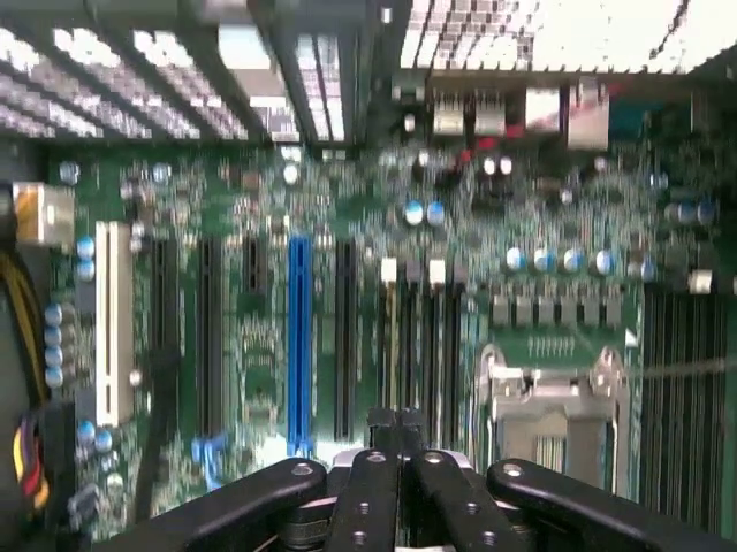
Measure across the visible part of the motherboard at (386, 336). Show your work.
True size ~ 27.2 cm
Edges: (46, 344), (640, 331)
Size in the image = sqrt((640 - 46)**2 + (344 - 331)**2) = 594 px
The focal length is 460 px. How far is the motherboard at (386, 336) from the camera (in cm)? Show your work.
Distance = focal length * true size / size in the image = 460 * 27.2 / 594 = 21.1 cm
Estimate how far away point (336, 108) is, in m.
0.160
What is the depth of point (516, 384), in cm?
20.9
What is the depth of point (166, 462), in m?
0.209
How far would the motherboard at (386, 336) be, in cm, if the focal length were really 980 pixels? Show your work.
Distance = focal length * true size / size in the image = 980 * 27.2 / 594 = 44.9 cm
